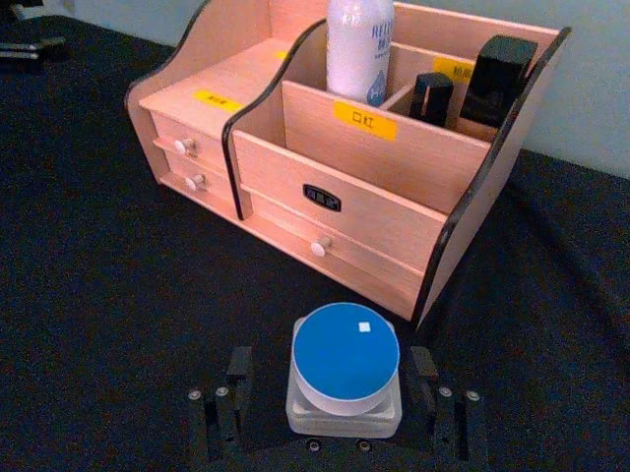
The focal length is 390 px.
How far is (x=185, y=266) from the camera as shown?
305 mm

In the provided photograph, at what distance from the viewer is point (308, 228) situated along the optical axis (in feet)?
0.963

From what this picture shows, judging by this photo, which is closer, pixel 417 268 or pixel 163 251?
pixel 417 268

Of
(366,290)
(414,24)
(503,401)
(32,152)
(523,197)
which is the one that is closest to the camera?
(503,401)

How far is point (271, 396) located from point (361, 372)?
7.8cm

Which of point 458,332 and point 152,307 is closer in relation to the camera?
point 458,332

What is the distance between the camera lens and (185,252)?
316 millimetres

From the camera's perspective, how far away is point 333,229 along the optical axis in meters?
0.267

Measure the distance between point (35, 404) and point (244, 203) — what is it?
19.1 centimetres

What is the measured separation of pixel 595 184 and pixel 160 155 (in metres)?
0.404

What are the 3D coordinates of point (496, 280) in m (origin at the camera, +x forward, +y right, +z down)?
(0.283, 0.135, 0.033)

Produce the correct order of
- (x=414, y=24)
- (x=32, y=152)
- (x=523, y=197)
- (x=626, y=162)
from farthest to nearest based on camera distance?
1. (x=32, y=152)
2. (x=626, y=162)
3. (x=523, y=197)
4. (x=414, y=24)

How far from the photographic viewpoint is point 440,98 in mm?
249

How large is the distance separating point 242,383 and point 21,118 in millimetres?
513

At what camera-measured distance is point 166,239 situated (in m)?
0.327

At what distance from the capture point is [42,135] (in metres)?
0.448

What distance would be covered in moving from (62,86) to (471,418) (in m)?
0.635

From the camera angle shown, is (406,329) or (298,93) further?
(298,93)

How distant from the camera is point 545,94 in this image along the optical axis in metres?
0.376

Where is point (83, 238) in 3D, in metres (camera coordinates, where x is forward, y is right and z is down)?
(0.331, -0.197, 0.002)

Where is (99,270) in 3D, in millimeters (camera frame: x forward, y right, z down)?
(305, -169, 28)

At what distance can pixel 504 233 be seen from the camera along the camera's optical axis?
0.316 m

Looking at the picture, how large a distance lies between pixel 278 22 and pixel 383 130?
219 mm
